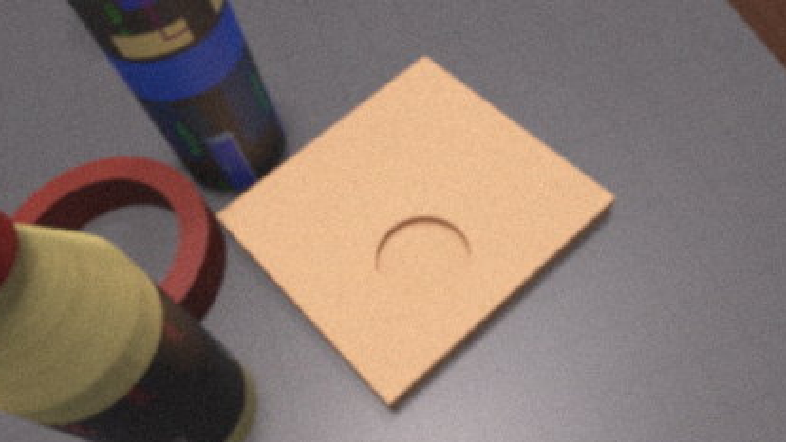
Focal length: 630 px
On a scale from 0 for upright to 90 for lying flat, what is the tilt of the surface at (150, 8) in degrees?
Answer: 0
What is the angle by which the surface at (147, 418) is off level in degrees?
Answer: 90
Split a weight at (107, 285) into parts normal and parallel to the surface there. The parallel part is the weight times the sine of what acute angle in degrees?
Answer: 66
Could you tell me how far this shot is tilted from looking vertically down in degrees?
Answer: 31
